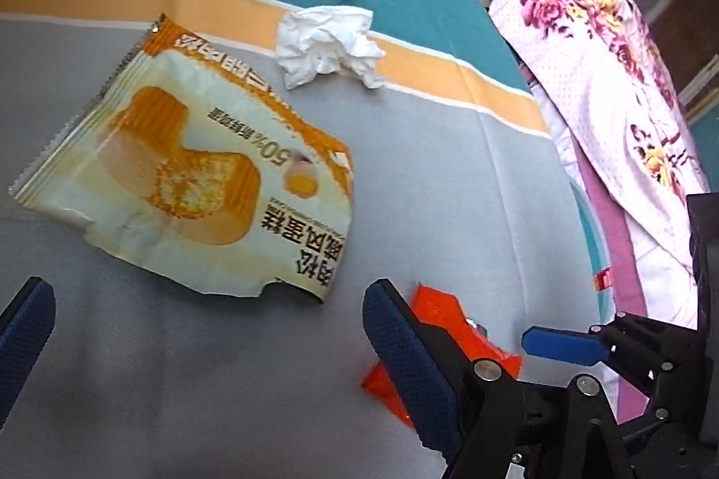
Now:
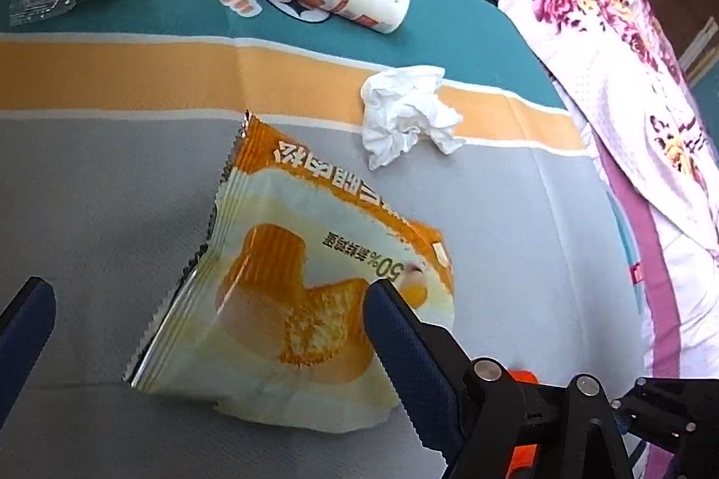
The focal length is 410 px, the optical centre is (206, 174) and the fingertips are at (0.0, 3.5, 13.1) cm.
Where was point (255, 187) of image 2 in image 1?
[153, 62]
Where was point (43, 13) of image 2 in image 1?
out of view
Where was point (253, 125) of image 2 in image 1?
[166, 24]
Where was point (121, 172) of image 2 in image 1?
[57, 60]
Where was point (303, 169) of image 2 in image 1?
[196, 52]
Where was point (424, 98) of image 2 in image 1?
[344, 30]
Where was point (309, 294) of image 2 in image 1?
[187, 153]
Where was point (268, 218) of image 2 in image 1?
[156, 83]
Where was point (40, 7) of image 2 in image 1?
out of view
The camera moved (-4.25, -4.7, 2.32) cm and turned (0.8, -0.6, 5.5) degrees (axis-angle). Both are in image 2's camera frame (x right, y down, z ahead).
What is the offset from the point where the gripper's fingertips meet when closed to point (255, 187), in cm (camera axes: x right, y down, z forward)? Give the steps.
In image 1: (153, 62)
Lens distortion: small
With the camera's turn undone = (153, 62) rotated by (-0.8, 0.6, -5.5) degrees = (147, 74)
Disparity in y = 74 - 187 = -113 px
Pixels from centre = 74 - 174 = -100 px
Depth = (focal length * move down - pixels from centre * move ahead) / disparity = (410 * (-4.7) - (-100) * 2.32) / (-113) = (-1927 - (-232)) / (-113) = -1695 / (-113) = 15.0 cm
Right of the camera = (x - centre x) * depth / focal length = (255 - 206) * 15.0 / 410 = 1.8 cm
Down from the camera = (y - centre y) * depth / focal length = (187 - 174) * 15.0 / 410 = 0.5 cm
From the fingertips = (right, down, depth) - fingertips = (1.8, 0.5, 15.0) - (0.0, 3.5, 13.1) = (1.8, -3.0, 1.9) cm
If I closed now, would that point be between the fingertips? no
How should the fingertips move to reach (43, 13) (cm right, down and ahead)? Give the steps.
In image 1: out of view, so can't triangulate
Depth by eye: about 19.6 cm
Right of the camera: about -8.7 cm
Down from the camera: about -8.6 cm
From the fingertips = (right, down, depth) - fingertips = (-8.7, -8.6, 19.6) - (0.0, 3.5, 13.1) = (-8.7, -12.1, 6.5) cm
If I closed now, would that point be between the fingertips? no
